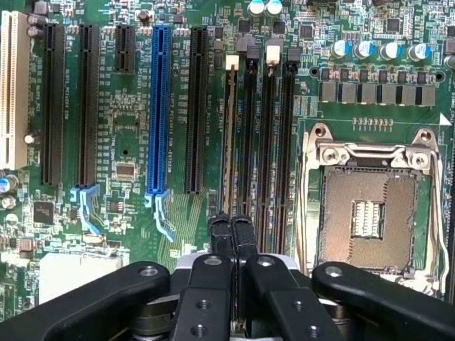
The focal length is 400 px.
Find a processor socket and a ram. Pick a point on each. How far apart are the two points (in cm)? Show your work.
Processor socket: pixel (374, 209), depth ≈ 21.3 cm
Ram: pixel (231, 125), depth ≈ 21.4 cm
Difference across the image ≈ 9.0 cm
Depth difference = 21.4 - 21.3 = 0.1 cm
Distance = √(difference across the image² + depth difference²) = √(9.0² + 0.1²) = 9.0 cm
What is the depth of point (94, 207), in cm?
22.5
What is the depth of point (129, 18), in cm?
21.9
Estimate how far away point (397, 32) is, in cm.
20.9
